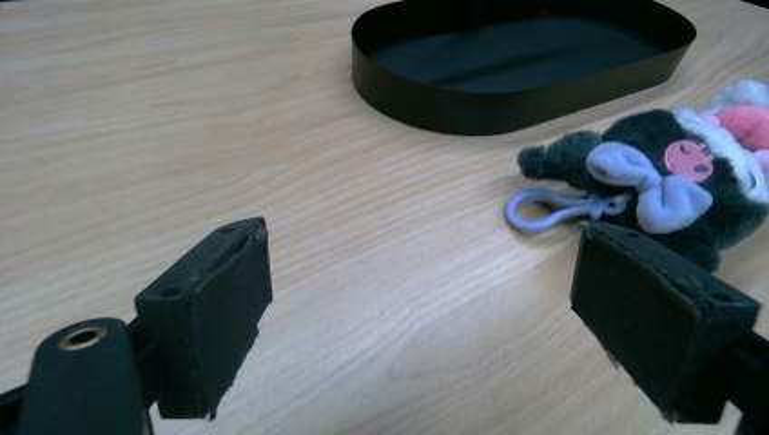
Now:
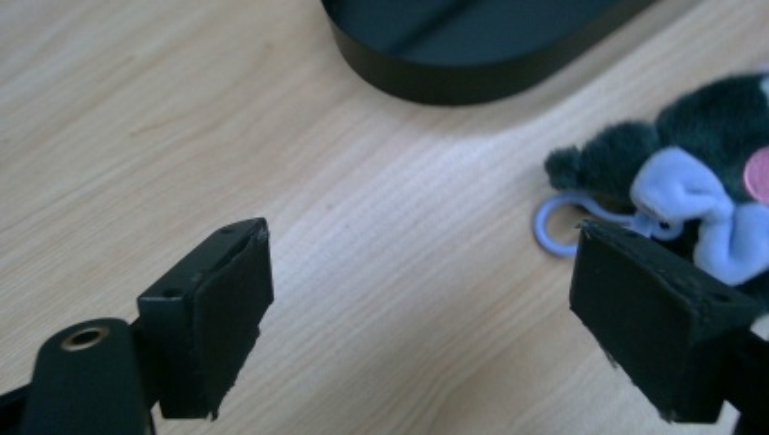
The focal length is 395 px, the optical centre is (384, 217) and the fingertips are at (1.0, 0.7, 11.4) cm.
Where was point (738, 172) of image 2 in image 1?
[660, 156]
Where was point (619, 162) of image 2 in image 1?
[575, 152]
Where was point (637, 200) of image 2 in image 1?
[591, 164]
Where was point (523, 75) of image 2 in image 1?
[504, 118]
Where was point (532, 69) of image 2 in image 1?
[510, 117]
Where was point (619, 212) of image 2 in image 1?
[577, 198]
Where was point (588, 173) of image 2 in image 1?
[553, 159]
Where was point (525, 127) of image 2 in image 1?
[501, 152]
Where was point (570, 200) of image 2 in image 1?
[537, 192]
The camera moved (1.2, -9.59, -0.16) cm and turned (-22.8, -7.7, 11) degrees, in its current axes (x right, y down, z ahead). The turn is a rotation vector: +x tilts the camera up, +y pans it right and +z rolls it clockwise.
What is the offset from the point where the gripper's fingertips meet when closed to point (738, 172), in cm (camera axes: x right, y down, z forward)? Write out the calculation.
Same point in image 1: (660, 156)
Lens distortion: small
With the camera's turn undone = (660, 156) rotated by (22.8, 7.7, -11) degrees = (779, -129)
Shift in y = -129 - 172 = -301 px
Pixels from centre = -129 - 217 = -346 px
Depth = (focal length · move down - pixels from centre · move ahead) / shift = (395 · (-9.59) - (-346) · (-0.16)) / (-301) = (-3788.05 - 55.36) / (-301) = -3843.41 / (-301) = 12.8 cm
Right of the camera = (x - centre x) · depth / focal length = (738 - 384) · 12.8 / 395 = 11.5 cm
Down from the camera = (y - centre y) · depth / focal length = (172 - 217) · 12.8 / 395 = -1.5 cm
Offset = (right, down, depth) - fingertips = (11.5, -1.5, 12.8) - (1.0, 0.7, 11.4) = (10.5, -2.2, 1.4) cm
Would closing now pinch that exact spot? no
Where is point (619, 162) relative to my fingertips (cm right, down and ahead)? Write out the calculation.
Same point in image 1: (575, 152)
Lens distortion: small
With the camera's turn undone = (575, 152) rotated by (22.8, 7.7, -11) degrees = (654, -102)
Shift in y = -102 - 162 = -264 px
Pixels from centre = -102 - 217 = -319 px
Depth = (focal length · move down - pixels from centre · move ahead) / shift = (395 · (-9.59) - (-319) · (-0.16)) / (-264) = (-3788.05 - 51.04) / (-264) = -3839.09 / (-264) = 14.5 cm
Right of the camera = (x - centre x) · depth / focal length = (619 - 384) · 14.5 / 395 = 8.6 cm
Down from the camera = (y - centre y) · depth / focal length = (162 - 217) · 14.5 / 395 = -2.0 cm
Offset = (right, down, depth) - fingertips = (8.6, -2.0, 14.5) - (1.0, 0.7, 11.4) = (7.6, -2.7, 3.1) cm
Would closing now pinch that exact spot? no
